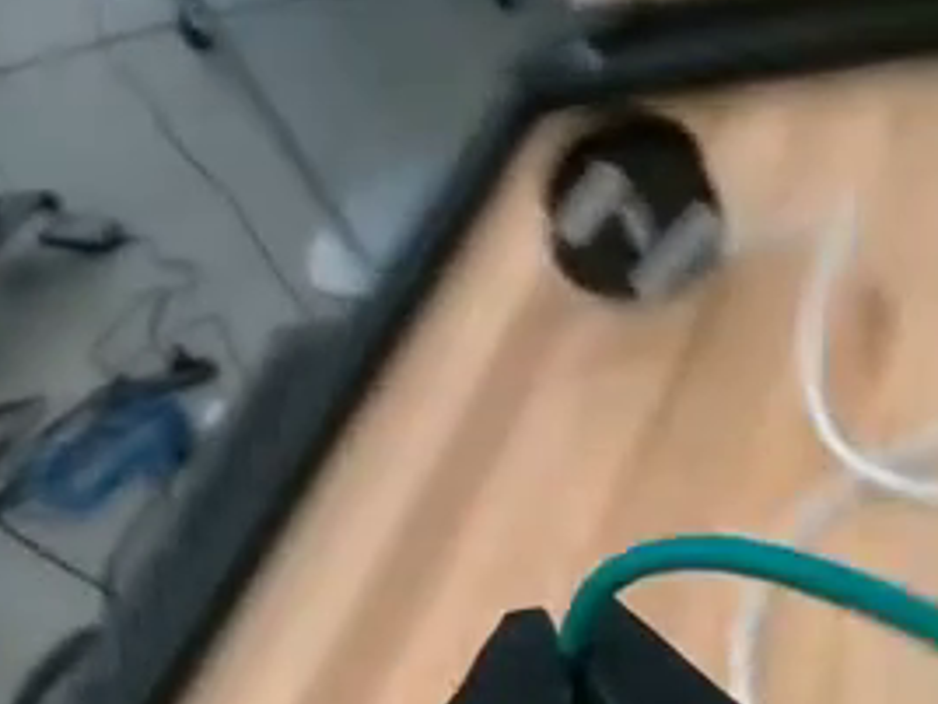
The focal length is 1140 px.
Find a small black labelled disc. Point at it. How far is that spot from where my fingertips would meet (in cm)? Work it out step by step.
Where the fingertips would meet: pixel (572, 664), depth ≈ 11.0 cm
Small black labelled disc: pixel (635, 208), depth ≈ 43.3 cm
Ahead = object depth - fingertip depth = 43.3 - 11.0 = 32.3 cm
Right of the fingertips ≈ 5.4 cm
Down from the fingertips ≈ -11.7 cm
Total distance = √(ahead² + right² + down²) = √(32.3² + 5.4² + (-11.7)²) = 34.8 cm
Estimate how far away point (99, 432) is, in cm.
209.7
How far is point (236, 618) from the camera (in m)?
0.447
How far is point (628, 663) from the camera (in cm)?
8.9
